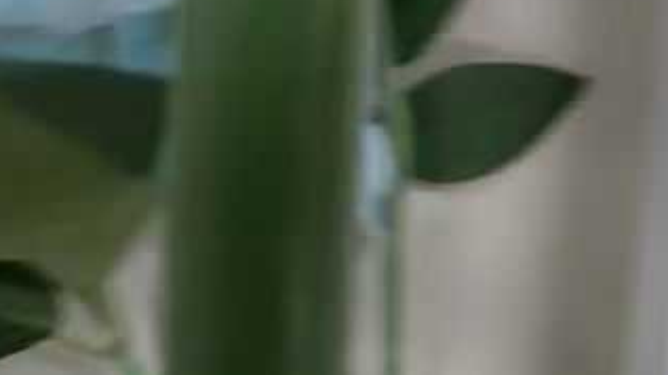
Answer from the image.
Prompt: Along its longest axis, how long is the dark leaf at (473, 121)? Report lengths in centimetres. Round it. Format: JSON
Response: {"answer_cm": 4}

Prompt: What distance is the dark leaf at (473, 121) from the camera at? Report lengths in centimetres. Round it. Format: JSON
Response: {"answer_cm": 23}

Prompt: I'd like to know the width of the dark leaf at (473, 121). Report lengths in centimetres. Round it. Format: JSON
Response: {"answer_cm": 3}

